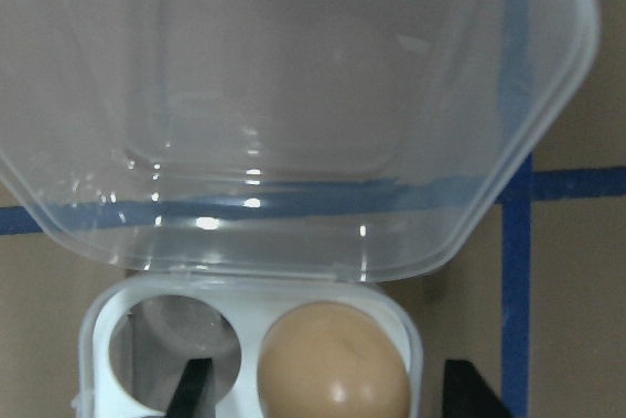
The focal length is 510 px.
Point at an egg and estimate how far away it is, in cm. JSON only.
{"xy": [333, 387], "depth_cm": 12.7}
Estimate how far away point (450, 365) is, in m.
0.141
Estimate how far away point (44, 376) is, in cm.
19.2
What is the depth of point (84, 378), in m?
0.156
